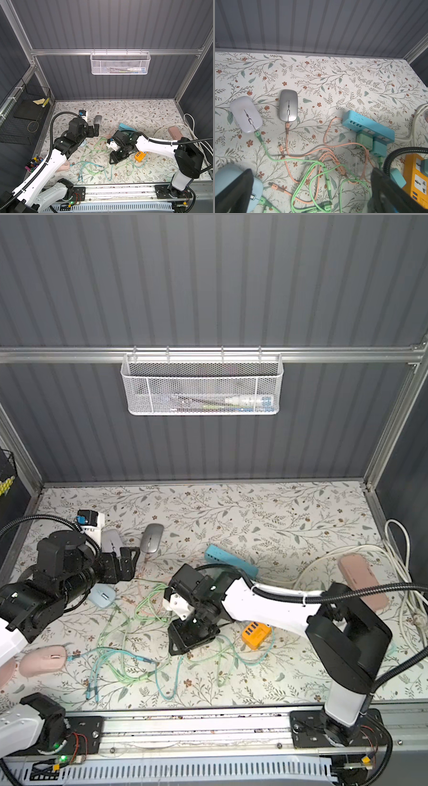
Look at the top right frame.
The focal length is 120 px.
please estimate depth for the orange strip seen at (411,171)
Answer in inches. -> Approx. 13 inches
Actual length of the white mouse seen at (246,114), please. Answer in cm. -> Approx. 11 centimeters
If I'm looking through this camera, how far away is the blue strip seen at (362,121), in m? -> Approx. 0.35 meters
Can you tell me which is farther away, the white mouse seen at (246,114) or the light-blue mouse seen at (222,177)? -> The white mouse
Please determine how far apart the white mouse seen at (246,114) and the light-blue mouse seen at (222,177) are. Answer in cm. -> Approx. 14 centimeters
